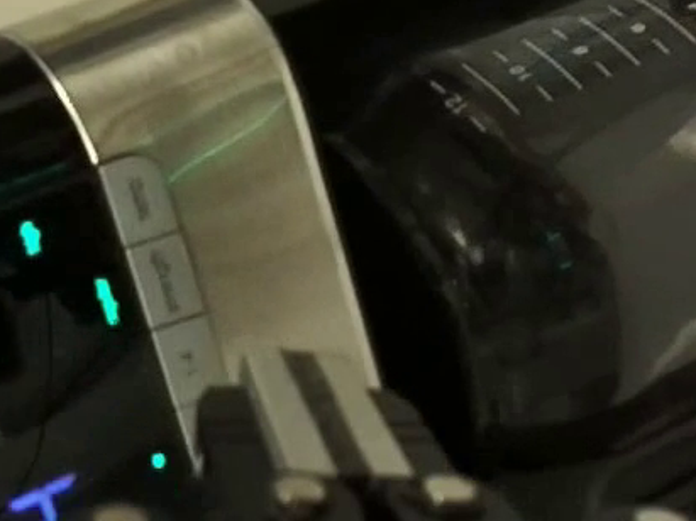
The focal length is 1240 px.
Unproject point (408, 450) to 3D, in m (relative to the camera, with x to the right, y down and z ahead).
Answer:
(0.007, 0.022, 0.147)

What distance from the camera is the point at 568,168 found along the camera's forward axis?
0.307m

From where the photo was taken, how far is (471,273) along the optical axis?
299 mm

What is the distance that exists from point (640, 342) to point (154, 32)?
142mm

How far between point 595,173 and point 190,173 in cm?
10.9

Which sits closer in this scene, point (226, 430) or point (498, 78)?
point (226, 430)

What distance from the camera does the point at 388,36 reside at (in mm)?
308

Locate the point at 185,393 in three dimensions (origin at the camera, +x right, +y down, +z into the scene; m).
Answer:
(-0.031, 0.026, 0.241)

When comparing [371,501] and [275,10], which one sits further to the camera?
[275,10]

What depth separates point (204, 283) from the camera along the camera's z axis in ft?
0.796

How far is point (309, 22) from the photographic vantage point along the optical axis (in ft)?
0.946

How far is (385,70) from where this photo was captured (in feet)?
0.999

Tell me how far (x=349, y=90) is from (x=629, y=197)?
0.069m

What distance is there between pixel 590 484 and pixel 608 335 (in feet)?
0.119

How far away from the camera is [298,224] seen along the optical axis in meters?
0.254

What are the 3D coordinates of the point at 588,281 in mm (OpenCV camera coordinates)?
(54, 5, 308)

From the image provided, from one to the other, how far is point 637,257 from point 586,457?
50mm

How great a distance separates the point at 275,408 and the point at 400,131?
157mm

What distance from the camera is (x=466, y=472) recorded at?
312 millimetres

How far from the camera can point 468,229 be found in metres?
0.300
